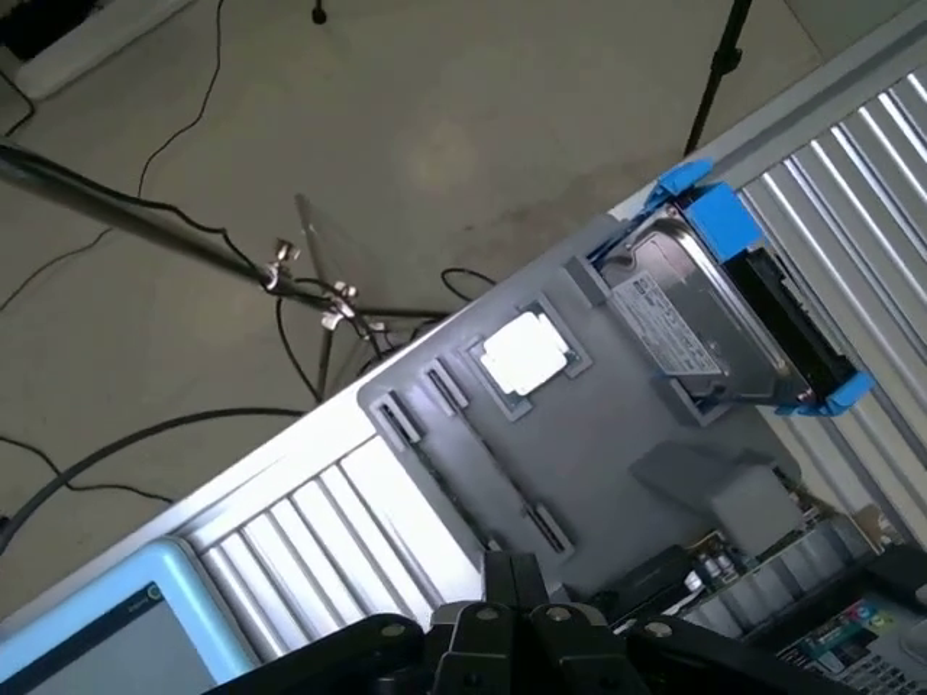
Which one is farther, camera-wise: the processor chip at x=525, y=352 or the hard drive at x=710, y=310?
The processor chip.
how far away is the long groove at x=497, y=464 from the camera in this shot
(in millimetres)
About 361 millimetres.
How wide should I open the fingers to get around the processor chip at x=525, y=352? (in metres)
0.050 metres or so.
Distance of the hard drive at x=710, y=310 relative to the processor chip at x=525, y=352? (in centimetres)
I'd say 13.3 centimetres.
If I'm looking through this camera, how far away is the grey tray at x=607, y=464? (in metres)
The depth is 0.366 metres.
